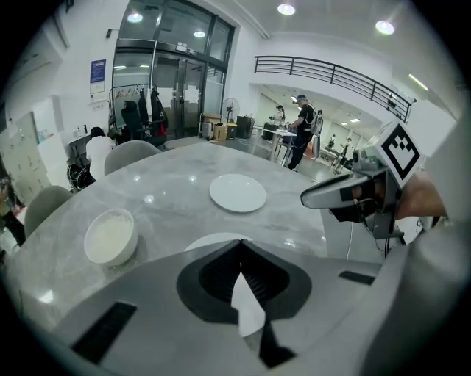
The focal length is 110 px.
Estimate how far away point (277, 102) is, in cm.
397.6
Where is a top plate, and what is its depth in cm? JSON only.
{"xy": [239, 194], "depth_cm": 29.7}
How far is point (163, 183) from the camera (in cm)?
28.3
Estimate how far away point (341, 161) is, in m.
3.253
